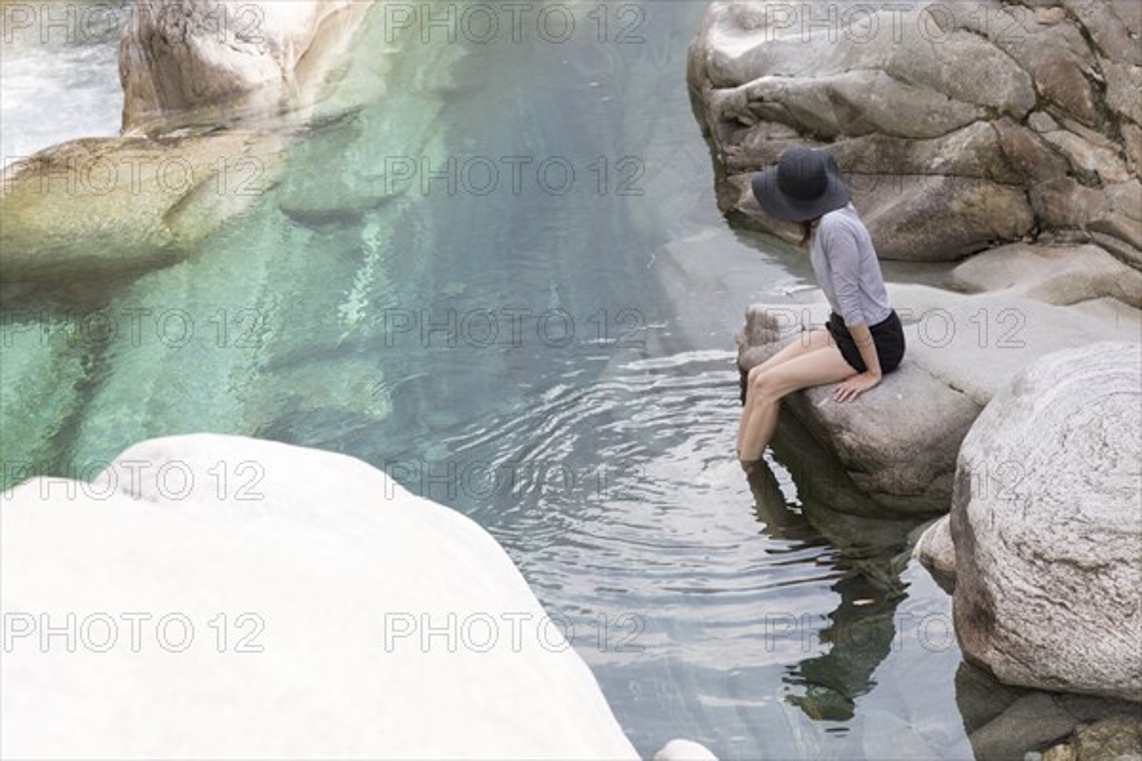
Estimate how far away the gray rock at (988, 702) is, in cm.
485.9
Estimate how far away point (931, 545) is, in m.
5.410
